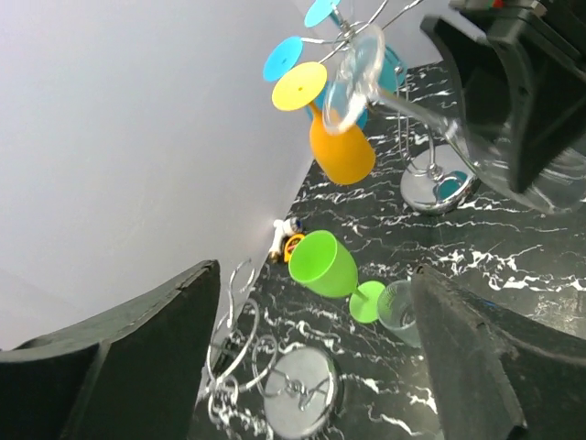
> Depth reading at point x=286, y=129, in centimetres? No need to be exact. Answer in a sentence.
The z-distance from the camera to point x=286, y=129 is 93 cm.
> Taking depth into account, what's the distance between point x=46, y=73 and point x=100, y=67, in centimetres? No need to be exact. Answer in a sentence.
From point x=46, y=73 to point x=100, y=67 it is 8 cm.
> What is the depth value of point x=430, y=298, in centimetres? No need to be exact. Answer in a sentence.
Point x=430, y=298 lies at roughly 12 cm from the camera.
> Estimate the real-world distance between point x=286, y=129 and point x=366, y=258. Use centimetres. No need to be exact. Answer in a sentence.
The distance separating point x=286, y=129 and point x=366, y=258 is roughly 39 cm.
